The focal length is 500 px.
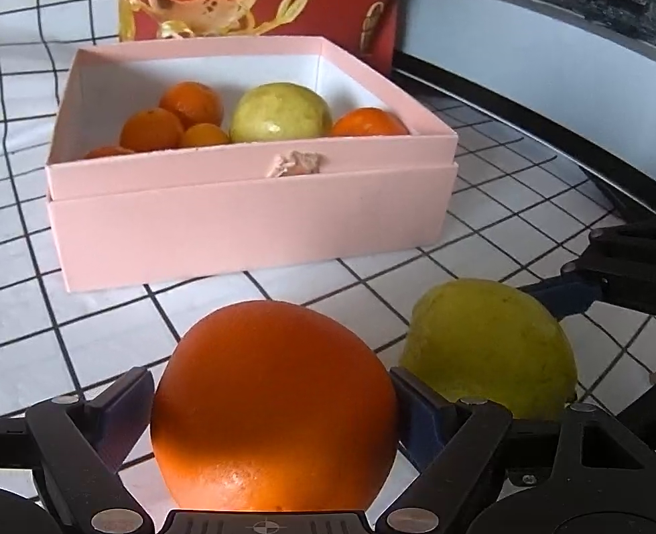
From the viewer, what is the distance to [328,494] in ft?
0.341

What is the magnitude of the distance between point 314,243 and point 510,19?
29.0cm

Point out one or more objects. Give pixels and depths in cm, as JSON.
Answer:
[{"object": "pink box", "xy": [249, 214], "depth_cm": 22.7}]

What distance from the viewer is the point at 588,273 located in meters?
0.202

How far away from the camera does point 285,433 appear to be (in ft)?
0.343

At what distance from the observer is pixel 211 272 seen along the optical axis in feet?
0.789

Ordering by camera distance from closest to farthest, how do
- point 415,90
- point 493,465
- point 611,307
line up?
point 493,465
point 611,307
point 415,90

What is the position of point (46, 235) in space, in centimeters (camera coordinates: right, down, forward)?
(-15.5, -1.7, 24.7)

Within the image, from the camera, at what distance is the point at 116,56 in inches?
12.84

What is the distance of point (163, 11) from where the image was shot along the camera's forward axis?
345 mm

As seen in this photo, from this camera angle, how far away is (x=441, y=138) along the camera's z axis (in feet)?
0.794

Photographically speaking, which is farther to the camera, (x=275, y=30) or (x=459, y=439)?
(x=275, y=30)

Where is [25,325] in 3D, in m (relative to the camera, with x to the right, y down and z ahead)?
(-0.135, 0.027, 0.197)

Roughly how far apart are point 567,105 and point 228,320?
1.157ft

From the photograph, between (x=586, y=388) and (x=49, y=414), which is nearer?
(x=49, y=414)

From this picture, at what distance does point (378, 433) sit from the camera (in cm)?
11.5

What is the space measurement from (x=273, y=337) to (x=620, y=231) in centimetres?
18.0

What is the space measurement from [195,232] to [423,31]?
35.8 centimetres
